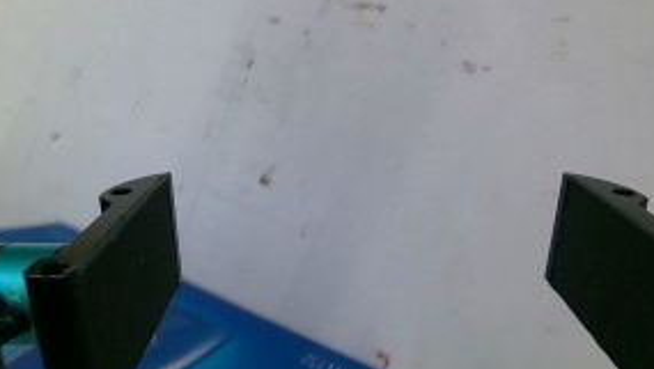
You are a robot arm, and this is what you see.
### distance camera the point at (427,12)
The depth is 30.4 centimetres.

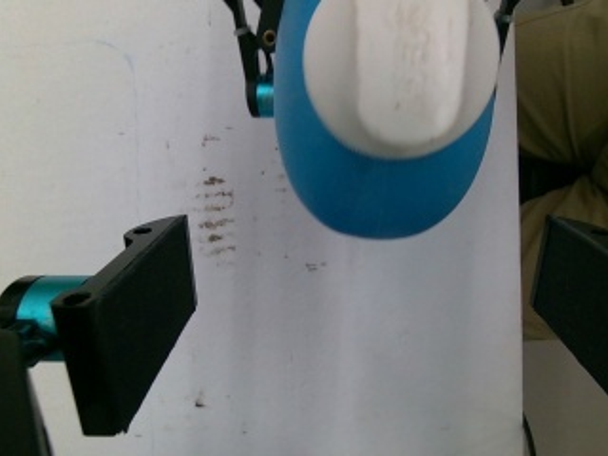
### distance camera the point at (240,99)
The depth is 32.8 centimetres.

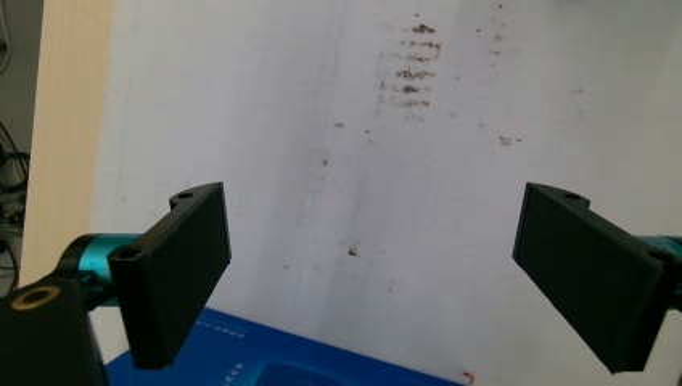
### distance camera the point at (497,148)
The depth is 25.8 centimetres.

